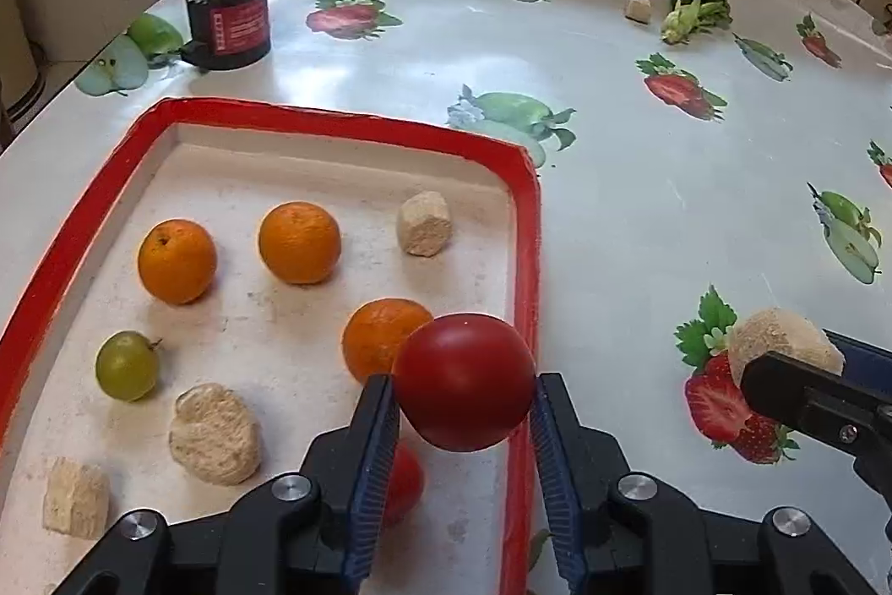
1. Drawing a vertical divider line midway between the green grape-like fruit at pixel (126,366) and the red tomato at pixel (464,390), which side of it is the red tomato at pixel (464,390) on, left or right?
right
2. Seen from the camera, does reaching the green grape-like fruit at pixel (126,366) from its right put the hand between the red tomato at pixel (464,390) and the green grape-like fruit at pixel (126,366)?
yes
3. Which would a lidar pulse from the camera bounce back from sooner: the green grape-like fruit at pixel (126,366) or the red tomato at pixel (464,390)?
the red tomato
